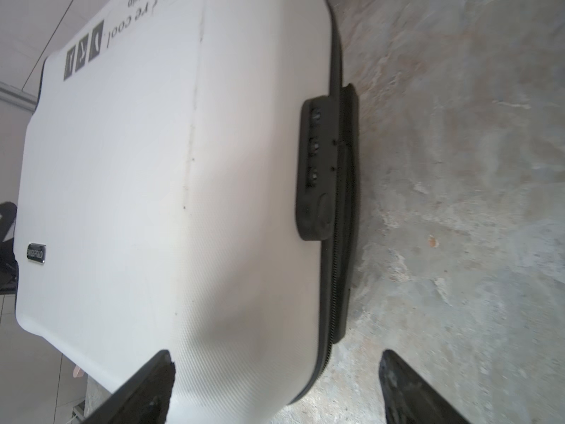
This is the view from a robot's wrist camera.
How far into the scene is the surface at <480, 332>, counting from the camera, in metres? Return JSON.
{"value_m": 0.207}
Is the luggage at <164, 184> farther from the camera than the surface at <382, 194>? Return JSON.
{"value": false}
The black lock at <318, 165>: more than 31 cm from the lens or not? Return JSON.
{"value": false}
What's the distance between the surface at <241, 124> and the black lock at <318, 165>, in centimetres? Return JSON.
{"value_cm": 4.7}
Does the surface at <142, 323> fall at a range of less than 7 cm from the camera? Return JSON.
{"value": false}
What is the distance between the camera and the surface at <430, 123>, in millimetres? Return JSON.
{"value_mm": 256}
